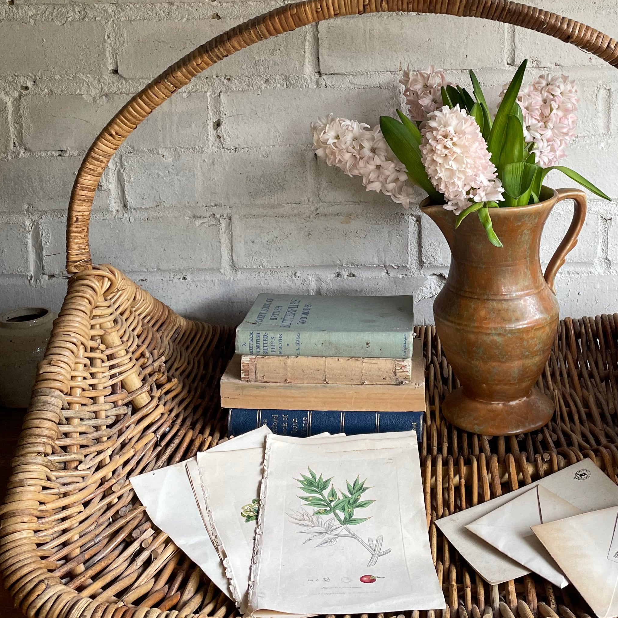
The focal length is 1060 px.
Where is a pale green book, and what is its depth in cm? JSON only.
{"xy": [327, 327], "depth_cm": 98.0}
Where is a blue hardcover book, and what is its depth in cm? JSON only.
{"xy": [322, 421], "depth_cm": 97.0}
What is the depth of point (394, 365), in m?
0.97
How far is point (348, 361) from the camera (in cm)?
96.7
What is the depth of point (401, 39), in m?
1.12
